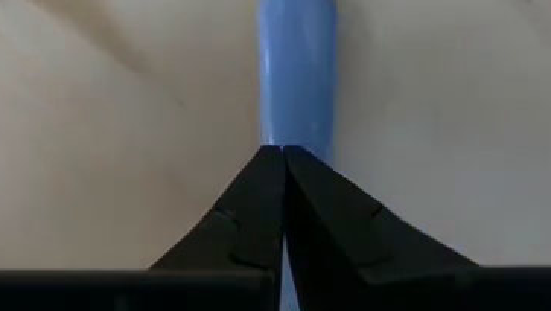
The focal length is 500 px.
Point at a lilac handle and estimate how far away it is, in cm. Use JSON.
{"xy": [297, 57], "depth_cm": 11.7}
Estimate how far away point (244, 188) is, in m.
0.081
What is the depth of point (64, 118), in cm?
12.7
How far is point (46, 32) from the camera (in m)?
0.122
